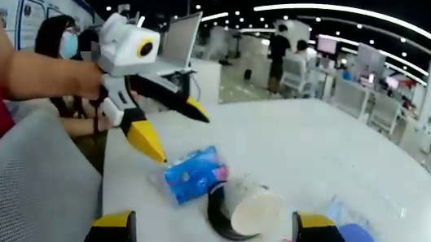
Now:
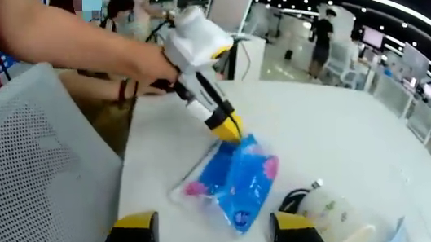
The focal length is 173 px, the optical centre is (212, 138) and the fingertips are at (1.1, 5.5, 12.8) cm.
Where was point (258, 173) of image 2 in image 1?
[208, 176]
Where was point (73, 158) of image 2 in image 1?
[67, 178]
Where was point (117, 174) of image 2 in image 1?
[99, 186]
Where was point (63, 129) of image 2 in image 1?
[60, 157]
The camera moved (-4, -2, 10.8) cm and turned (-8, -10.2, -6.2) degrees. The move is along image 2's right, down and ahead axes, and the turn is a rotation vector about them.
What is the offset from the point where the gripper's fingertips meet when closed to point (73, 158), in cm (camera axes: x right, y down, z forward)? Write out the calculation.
Same point in image 1: (67, 178)
Lens distortion: too large to triangulate
Depth by eye ≈ 15.7 cm
Right of the camera ≈ -16.5 cm
Down from the camera ≈ 2.4 cm
Offset = (right, down, depth) − fingertips = (-16.5, 2.4, 15.7) − (1.1, 5.5, 12.8) = (-17.6, -3.1, 2.9) cm
Between the fingers? no
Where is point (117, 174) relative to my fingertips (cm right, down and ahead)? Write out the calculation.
Same point in image 1: (99, 186)
Lens distortion: too large to triangulate
Depth by eye ≈ 22.9 cm
Right of the camera ≈ -14.2 cm
Down from the camera ≈ 5.4 cm
Offset = (right, down, depth) − fingertips = (-14.2, 5.4, 22.9) − (1.1, 5.5, 12.8) = (-15.3, -0.1, 10.1) cm
Between the fingers? no
